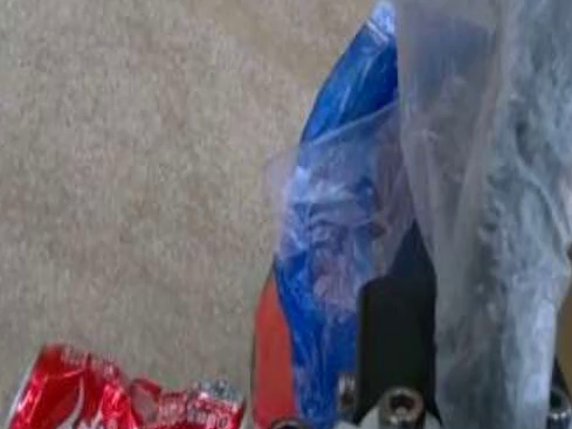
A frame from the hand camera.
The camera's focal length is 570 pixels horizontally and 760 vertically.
<question>What is the distance between the camera and pixel column 159, row 123? Tell me briefly.</question>
<answer>19.3 inches from the camera.</answer>
<question>How far is pixel column 238, row 407 from me, looking through this camera? Tell me briefly.</question>
<answer>Somewhere near 14.1 inches.</answer>
<question>Depth-wise, pixel column 256, row 74 or pixel column 50, row 272: which comes first? Tell me briefly.</question>
<answer>It's pixel column 50, row 272.</answer>
<question>From the camera, how far is pixel column 171, row 219? Tell me briefly.</question>
<answer>Roughly 18.0 inches.</answer>
<question>Quick one: depth of pixel column 213, row 152? Tell me briefly.</question>
<answer>It's 19.7 inches away.</answer>
